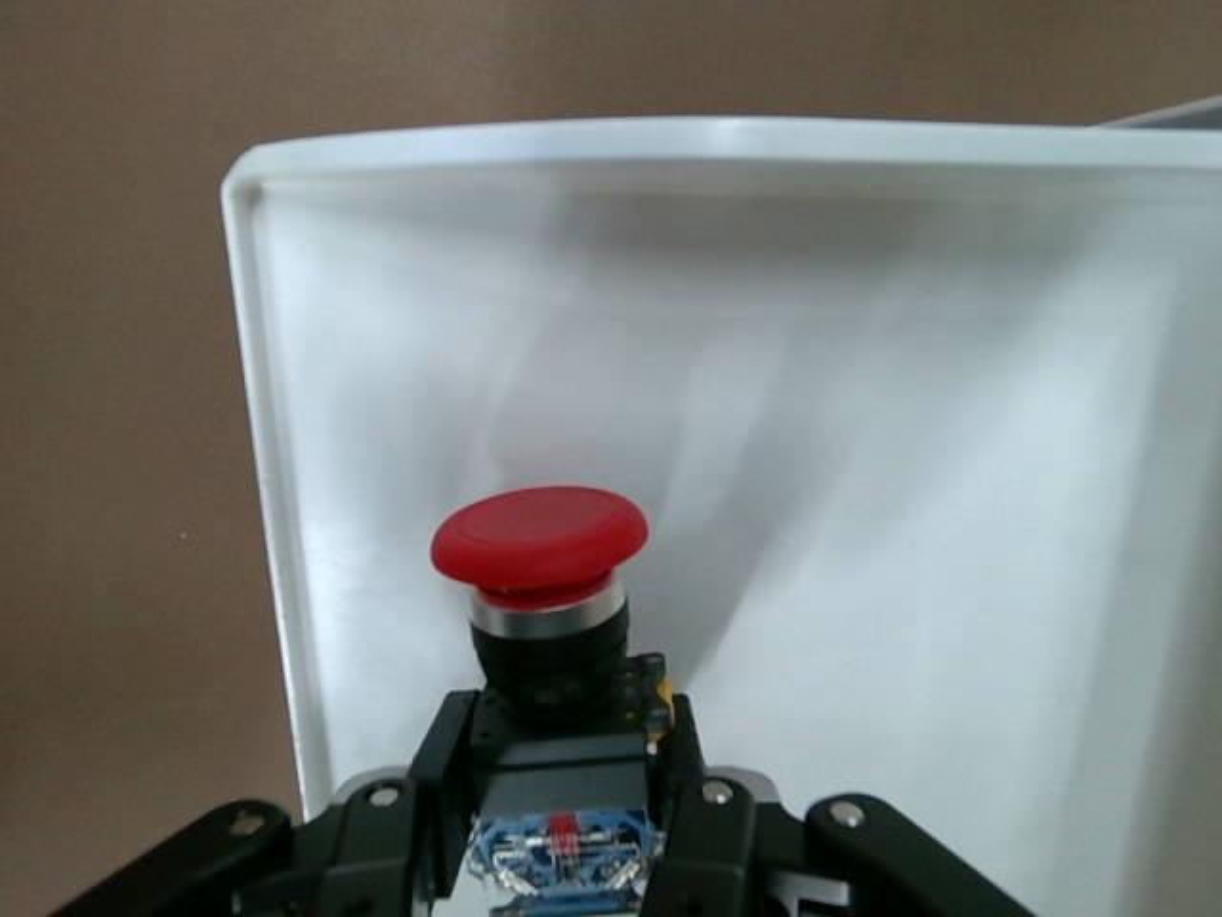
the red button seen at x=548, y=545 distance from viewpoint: 0.13 meters
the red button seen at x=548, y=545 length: 0.04 meters
